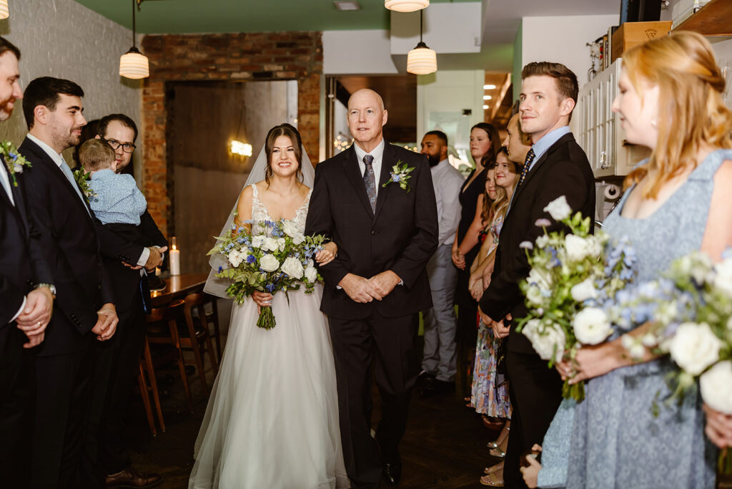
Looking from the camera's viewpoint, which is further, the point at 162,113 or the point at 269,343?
the point at 162,113

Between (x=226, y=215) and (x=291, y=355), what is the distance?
7.88m

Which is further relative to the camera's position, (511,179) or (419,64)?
(419,64)

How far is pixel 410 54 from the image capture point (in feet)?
19.3

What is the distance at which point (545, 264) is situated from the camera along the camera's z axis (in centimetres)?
151

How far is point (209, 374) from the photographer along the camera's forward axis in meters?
5.16

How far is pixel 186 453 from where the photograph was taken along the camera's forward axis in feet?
11.7

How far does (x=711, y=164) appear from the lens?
1414 mm

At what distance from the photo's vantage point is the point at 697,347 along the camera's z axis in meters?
1.15

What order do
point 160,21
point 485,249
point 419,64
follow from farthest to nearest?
point 160,21 → point 419,64 → point 485,249

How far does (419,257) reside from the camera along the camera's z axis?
301 cm

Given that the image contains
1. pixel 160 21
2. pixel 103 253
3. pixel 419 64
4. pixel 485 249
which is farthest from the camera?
pixel 160 21

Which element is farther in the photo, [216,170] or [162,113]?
[216,170]

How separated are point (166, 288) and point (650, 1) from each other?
4017mm

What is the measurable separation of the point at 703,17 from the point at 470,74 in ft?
17.6

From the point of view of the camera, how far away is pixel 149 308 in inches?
130

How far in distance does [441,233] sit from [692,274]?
3716mm

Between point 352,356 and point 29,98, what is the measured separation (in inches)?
77.6

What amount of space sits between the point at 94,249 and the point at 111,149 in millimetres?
731

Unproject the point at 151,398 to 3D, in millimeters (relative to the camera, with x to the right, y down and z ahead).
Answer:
(-1673, 1201, 4465)

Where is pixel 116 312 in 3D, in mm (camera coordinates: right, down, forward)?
(-1288, 350, 2947)

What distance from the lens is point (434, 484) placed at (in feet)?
10.4

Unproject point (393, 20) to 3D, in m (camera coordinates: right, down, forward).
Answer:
(0.32, -2.61, 6.66)
